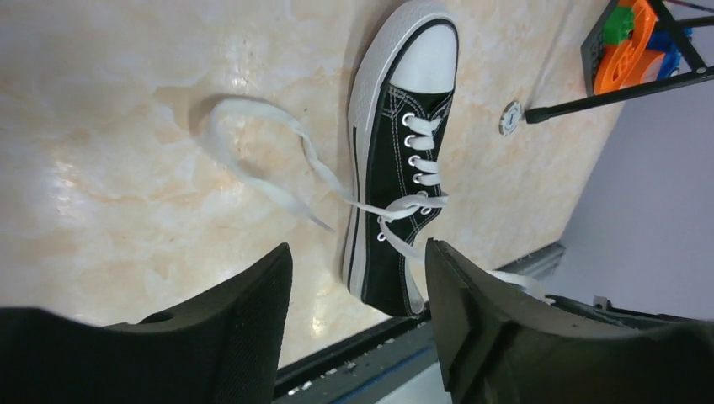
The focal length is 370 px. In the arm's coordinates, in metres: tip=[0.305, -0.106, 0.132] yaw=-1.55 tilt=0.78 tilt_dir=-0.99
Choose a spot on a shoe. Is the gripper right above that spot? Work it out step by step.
Shoe: at (402, 87)
Where the gripper would land: (244, 166)
Offset right in the image ≈ 0.096 m
Offset up in the image ≈ 0.041 m
Image right, in the arm's axes = (cos(yaw), sin(yaw)) = (cos(-1.55), sin(-1.55)) = (0.021, -1.000)
Image up, in the arm's axes = (-sin(yaw), cos(yaw)) = (1.000, 0.021)
Move = offset right × image right + offset up × image up = 0.096 × (0.021, -1.000) + 0.041 × (1.000, 0.021) = (0.043, -0.095) m
Goal = tip + move = (0.305, -0.106) + (0.043, -0.095) = (0.348, -0.201) m
Length of the move = √(0.043² + (-0.095)²) = 0.104 m
Lined up (within 0.02 m)? 0.104 ≥ 0.02, so no
